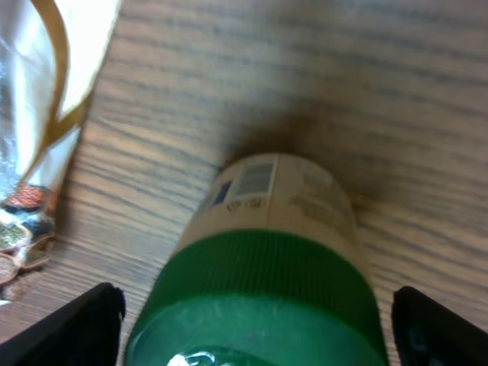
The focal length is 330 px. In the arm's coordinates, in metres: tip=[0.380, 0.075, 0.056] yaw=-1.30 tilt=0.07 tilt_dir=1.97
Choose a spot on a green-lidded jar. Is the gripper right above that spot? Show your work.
Green-lidded jar: pixel (261, 300)
Where the gripper would land: (274, 200)
Offset right in the picture: about 0.001 m
Offset up in the picture: about 0.023 m (as if seen from straight overhead; perspective puts the point's pixel below the landing spot)
Picture right, in the arm's axes = (cos(yaw), sin(yaw)) = (cos(-1.30), sin(-1.30)) = (0.267, -0.964)
Picture up, in the arm's axes = (-sin(yaw), cos(yaw)) = (0.964, 0.267)
Move = offset right * picture right + offset up * picture up = 0.001 * (0.267, -0.964) + 0.023 * (0.964, 0.267) = (0.022, 0.005) m
Goal = tip + move = (0.380, 0.075) + (0.022, 0.005) = (0.402, 0.080) m
Distance to move = sqrt(0.022^2 + 0.005^2) = 0.023 m
Lined up (within 0.02 m)? 0.023 >= 0.02, so no
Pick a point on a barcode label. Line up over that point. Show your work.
Barcode label: pixel (252, 186)
Where the gripper would land: (274, 200)
Offset right in the picture: about -0.005 m
Offset up in the picture: about 0.025 m
Picture right, in the arm's axes = (cos(yaw), sin(yaw)) = (cos(-1.30), sin(-1.30)) = (0.267, -0.964)
Picture up, in the arm's axes = (-sin(yaw), cos(yaw)) = (0.964, 0.267)
Move = offset right * picture right + offset up * picture up = -0.005 * (0.267, -0.964) + 0.025 * (0.964, 0.267) = (0.023, 0.011) m
Goal = tip + move = (0.380, 0.075) + (0.023, 0.011) = (0.403, 0.086) m
Distance to move = sqrt(0.023^2 + 0.011^2) = 0.025 m
Lined up to begin with (within 0.02 m)? 0.025 >= 0.02, so no
